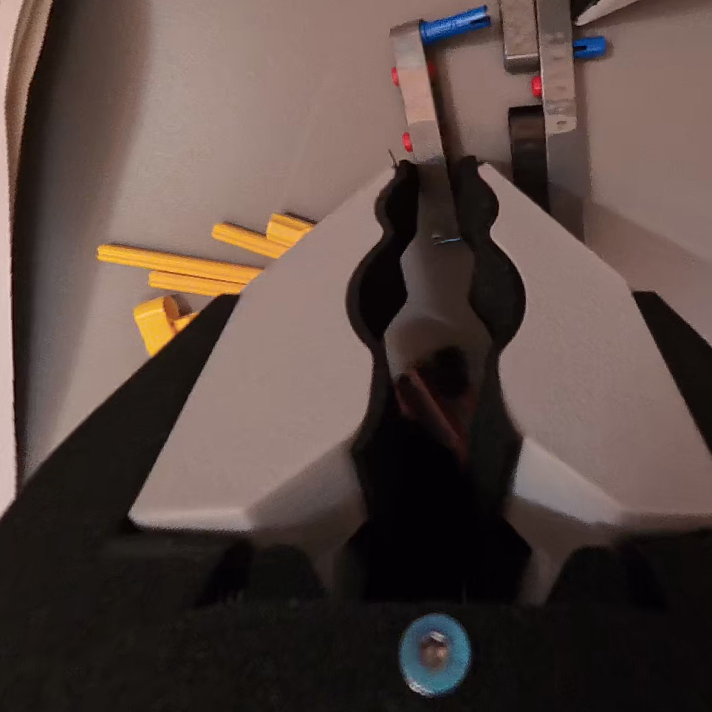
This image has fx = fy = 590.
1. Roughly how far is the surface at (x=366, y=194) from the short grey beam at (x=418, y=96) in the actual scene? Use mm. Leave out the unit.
34
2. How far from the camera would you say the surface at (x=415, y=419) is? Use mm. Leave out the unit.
165
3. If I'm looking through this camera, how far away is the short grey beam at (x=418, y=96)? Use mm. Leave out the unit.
132
